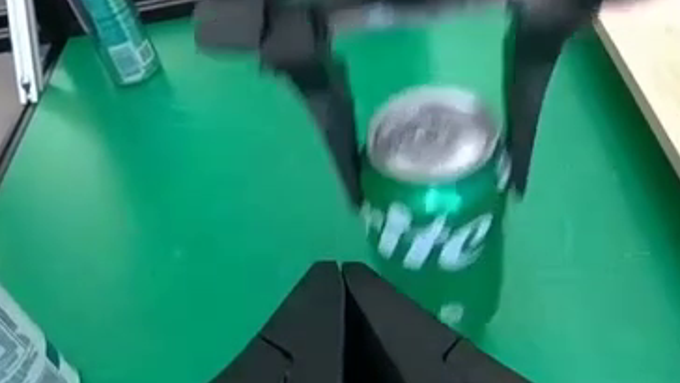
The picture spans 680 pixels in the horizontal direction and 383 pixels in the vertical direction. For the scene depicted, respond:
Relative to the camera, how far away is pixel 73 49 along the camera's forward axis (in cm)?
65.3

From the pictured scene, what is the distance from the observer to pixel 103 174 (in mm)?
501

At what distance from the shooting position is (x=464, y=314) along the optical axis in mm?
366

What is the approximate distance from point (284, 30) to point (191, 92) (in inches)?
13.20

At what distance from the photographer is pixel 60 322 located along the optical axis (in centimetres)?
40.4

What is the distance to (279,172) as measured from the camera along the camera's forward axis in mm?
471

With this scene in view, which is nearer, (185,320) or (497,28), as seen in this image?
(185,320)

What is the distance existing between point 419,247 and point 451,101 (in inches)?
2.56

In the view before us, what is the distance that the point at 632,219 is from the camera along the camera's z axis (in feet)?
1.295

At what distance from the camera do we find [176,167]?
0.494m

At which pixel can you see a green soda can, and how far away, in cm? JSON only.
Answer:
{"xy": [438, 210], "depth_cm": 24.7}

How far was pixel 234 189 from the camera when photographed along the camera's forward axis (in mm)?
465

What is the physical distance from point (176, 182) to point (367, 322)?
42.3 cm

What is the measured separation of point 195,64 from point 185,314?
11.40 inches

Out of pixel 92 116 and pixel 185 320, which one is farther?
pixel 92 116

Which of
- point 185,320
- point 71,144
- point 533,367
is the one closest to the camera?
point 533,367

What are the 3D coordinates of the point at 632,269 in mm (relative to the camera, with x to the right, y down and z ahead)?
(170, 46, 372)

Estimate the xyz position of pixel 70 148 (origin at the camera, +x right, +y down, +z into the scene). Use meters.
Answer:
(-0.247, -0.039, 0.533)
